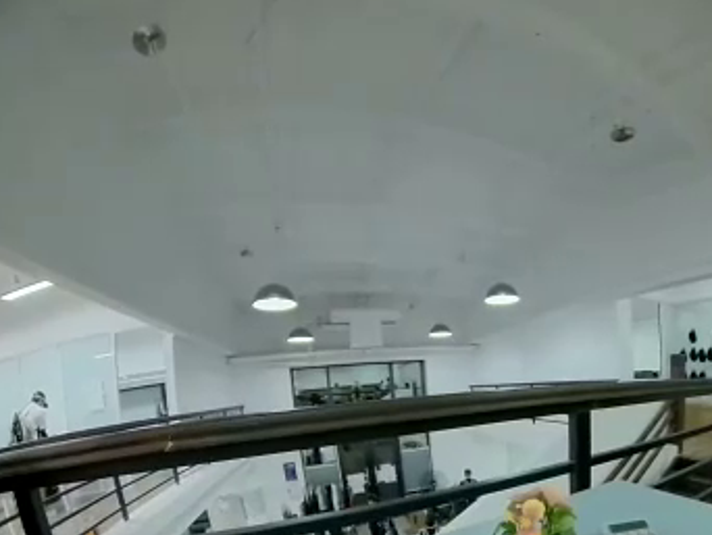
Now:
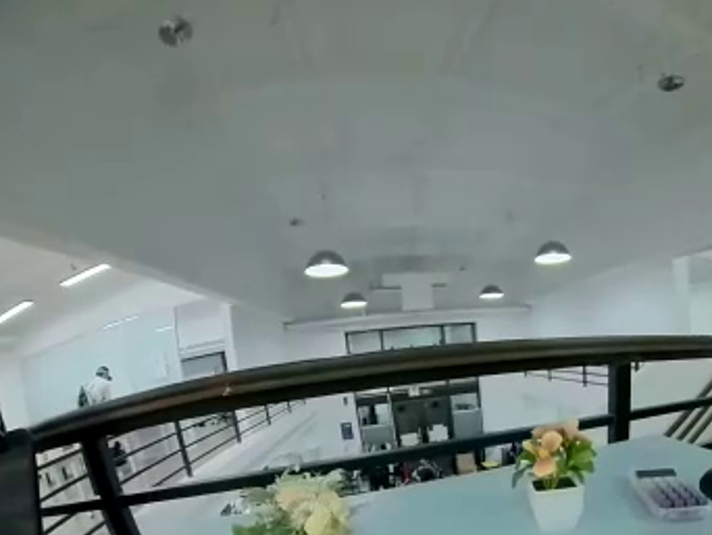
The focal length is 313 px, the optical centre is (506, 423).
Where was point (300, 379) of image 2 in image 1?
[249, 435]
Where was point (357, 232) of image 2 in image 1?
[308, 265]
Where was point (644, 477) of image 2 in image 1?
[618, 532]
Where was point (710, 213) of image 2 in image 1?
[653, 257]
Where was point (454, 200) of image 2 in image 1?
[407, 239]
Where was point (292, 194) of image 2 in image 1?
[244, 223]
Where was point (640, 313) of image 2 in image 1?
[586, 352]
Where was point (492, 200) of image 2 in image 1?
[444, 241]
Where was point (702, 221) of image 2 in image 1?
[645, 265]
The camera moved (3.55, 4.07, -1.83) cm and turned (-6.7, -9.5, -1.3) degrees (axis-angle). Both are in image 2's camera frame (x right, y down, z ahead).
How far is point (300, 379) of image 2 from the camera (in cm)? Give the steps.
Match in image 1: (249, 435)
Lens distortion: too large to triangulate
Depth by eye ~ 55.7 cm
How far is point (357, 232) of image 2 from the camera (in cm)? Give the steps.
Match in image 1: (308, 265)
Lens distortion: too large to triangulate
Depth by eye ~ 393.3 cm
